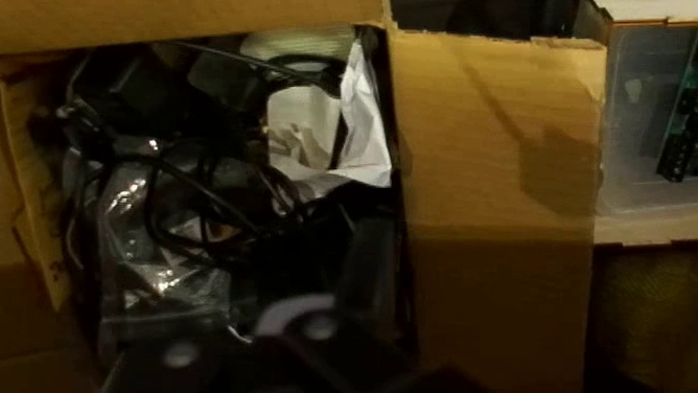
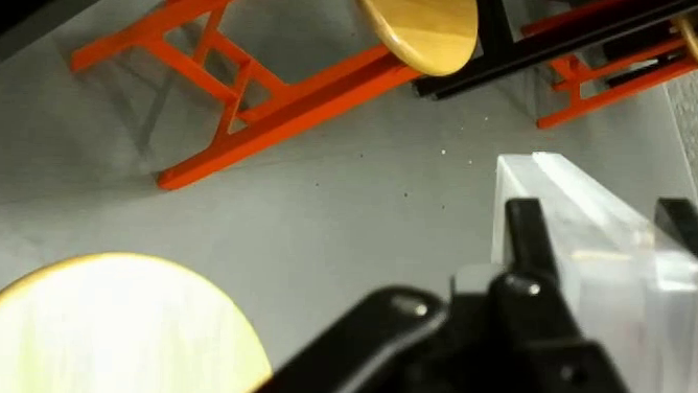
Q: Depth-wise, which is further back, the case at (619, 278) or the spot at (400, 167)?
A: spot at (400, 167)
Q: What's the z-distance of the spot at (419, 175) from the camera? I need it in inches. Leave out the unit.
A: 80.6
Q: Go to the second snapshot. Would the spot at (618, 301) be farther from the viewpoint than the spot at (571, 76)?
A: no
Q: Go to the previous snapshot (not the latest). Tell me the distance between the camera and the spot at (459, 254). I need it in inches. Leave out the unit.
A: 17.0
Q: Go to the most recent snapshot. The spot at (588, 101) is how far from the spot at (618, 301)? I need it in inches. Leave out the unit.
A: 92.6
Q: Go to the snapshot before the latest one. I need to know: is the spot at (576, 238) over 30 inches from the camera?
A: no
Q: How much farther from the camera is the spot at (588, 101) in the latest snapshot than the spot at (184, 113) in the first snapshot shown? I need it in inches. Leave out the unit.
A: 76.0
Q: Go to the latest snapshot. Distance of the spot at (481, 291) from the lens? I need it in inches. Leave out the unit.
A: 5.2
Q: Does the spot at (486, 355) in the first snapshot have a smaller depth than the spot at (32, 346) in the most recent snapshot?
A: yes
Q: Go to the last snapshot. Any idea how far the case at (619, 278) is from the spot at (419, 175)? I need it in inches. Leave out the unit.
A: 75.4
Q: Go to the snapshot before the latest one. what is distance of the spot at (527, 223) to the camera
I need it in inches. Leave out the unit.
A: 15.7
